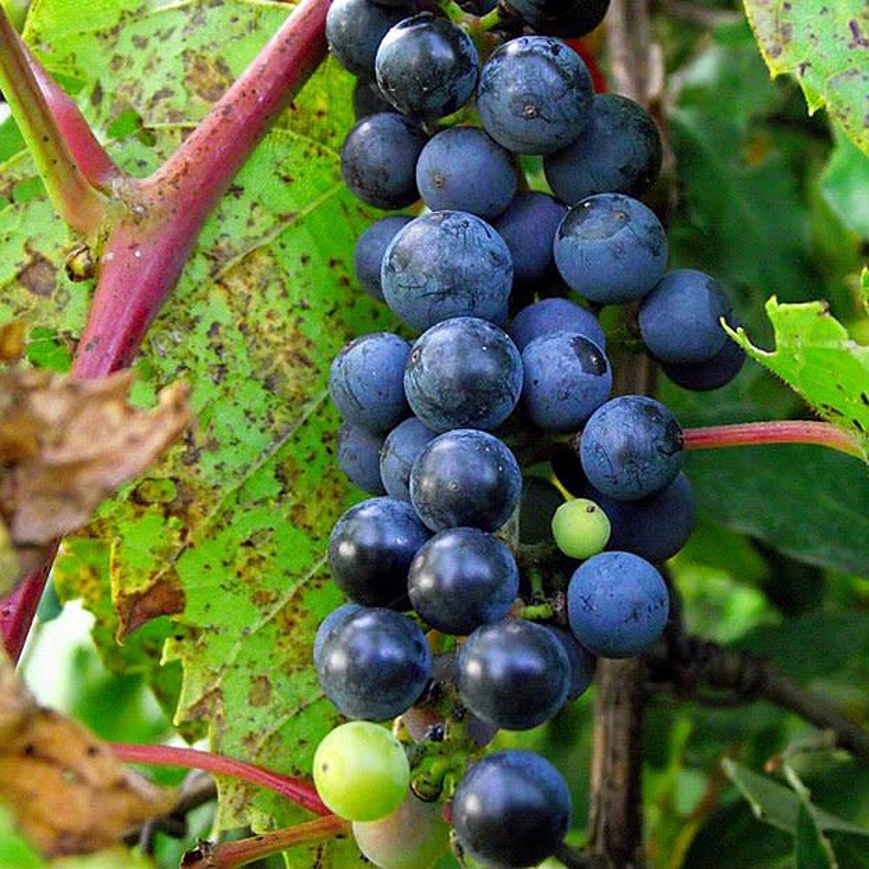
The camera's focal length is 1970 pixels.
1. Checking: how far is the dark blue grape near x=447, y=270 from my camera right now? Give it in centimetres.
21.7 cm
2. Estimate depth: the red leaf stem near x=222, y=768. Give it in centimetres.
23.4 cm
3. depth from camera for the small green berry
Give it in centimetres.
21.1 cm
4. Compute the depth of the green unripe grape near x=361, y=772 in camera coordinates. Give it in centimetres.
20.0 cm
5. At what distance from the camera does the spot at pixel x=396, y=283 appear? Give it in centimetres.
22.1 cm
6. In this picture, how far from the camera is the spot at pixel x=155, y=442? Give it in centimetres.
17.8 cm
7. What's the camera's distance to the spot at pixel x=280, y=139? Give it in centimetres.
26.0 cm
8. Estimate how far from the lens the spot at pixel x=678, y=361 is. Give it in centimetres.
23.3 cm
